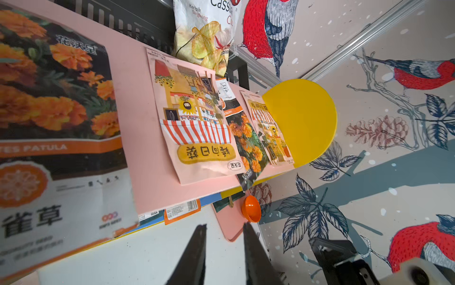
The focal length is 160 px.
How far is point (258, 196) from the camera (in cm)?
90.9
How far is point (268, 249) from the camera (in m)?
0.85
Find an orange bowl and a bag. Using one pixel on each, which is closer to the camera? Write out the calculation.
Orange bowl: pixel (250, 205), depth ≈ 77.4 cm
Bag: pixel (198, 135), depth ≈ 19.8 cm
Compare the depths: 19.8 < 77.4
Answer: bag
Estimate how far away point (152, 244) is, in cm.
46.8
